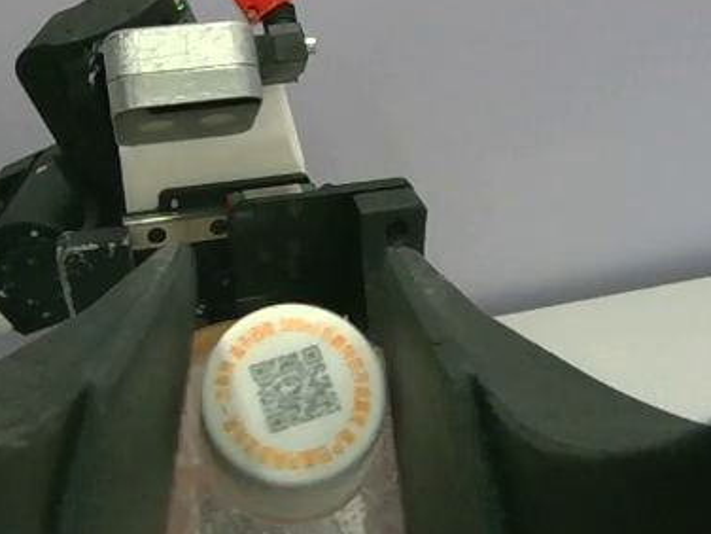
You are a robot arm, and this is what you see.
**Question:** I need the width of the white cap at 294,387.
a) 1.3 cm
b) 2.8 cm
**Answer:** b)

